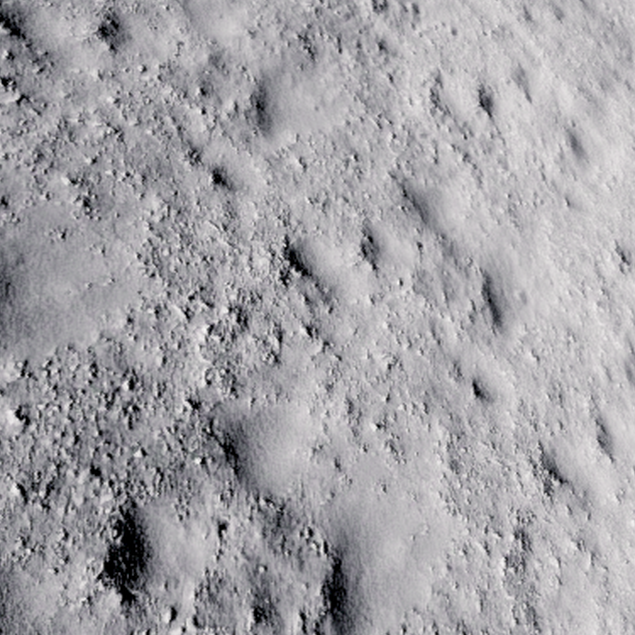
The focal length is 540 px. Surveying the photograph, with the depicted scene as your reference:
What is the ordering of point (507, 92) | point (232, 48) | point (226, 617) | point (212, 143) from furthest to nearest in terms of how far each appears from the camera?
1. point (507, 92)
2. point (232, 48)
3. point (212, 143)
4. point (226, 617)

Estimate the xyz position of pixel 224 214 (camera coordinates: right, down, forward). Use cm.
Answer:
(-103, -123, 646)

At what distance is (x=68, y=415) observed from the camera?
17.1 feet

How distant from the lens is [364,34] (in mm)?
8551

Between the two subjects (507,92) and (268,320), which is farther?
(507,92)

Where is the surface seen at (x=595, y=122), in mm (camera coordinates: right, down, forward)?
(5473, -3831, 9607)

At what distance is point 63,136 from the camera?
609 centimetres

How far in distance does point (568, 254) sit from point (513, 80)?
12.2 ft

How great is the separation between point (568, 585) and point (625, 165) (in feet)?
24.3

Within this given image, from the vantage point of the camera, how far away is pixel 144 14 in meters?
7.10

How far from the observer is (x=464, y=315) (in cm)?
713

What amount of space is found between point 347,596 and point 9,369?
3642 millimetres

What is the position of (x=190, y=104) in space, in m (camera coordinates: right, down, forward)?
(-1.54, -2.68, 6.85)

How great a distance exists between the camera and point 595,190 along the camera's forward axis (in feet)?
29.3

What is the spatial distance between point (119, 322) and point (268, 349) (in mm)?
1462

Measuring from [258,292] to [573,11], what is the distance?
1030 cm

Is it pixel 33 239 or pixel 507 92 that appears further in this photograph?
pixel 507 92

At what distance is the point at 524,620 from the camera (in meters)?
5.94

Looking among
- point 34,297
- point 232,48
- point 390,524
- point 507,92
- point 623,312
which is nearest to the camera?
point 34,297

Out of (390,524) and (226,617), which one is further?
(390,524)

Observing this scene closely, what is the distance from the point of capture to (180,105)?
6.79 m

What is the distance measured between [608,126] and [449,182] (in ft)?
14.7

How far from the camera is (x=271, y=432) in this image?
5767 millimetres
